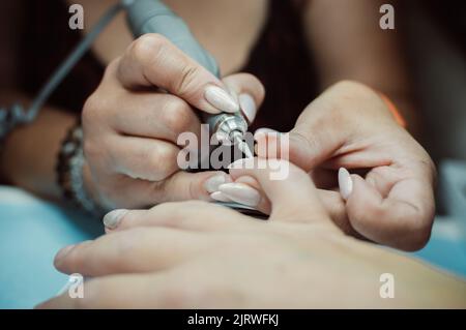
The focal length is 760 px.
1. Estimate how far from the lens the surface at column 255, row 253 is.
About 0.314 m
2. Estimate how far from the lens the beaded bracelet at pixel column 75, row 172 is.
About 0.493 m
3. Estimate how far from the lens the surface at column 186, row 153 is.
About 0.418 m
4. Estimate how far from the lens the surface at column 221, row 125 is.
About 0.380 m
